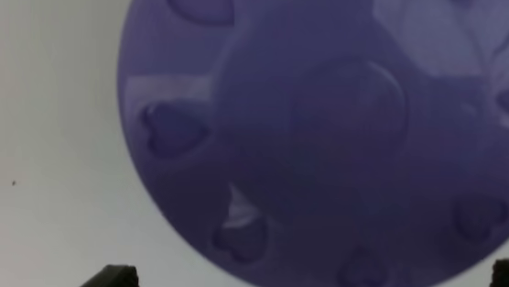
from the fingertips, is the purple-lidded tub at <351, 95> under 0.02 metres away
No.
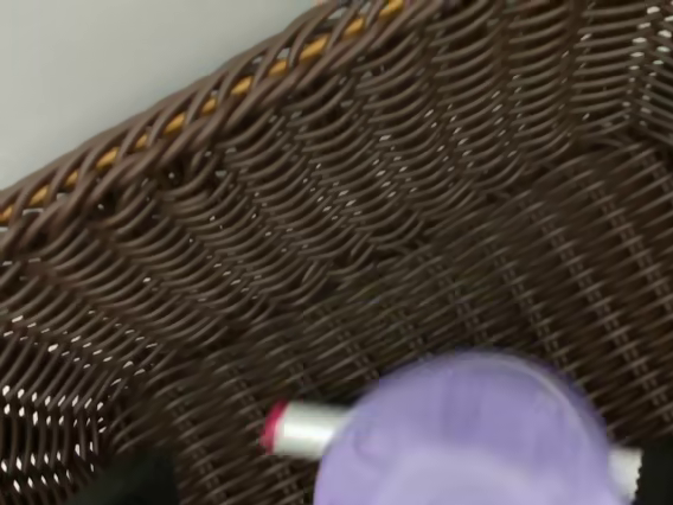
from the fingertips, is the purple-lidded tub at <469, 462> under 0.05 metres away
No.
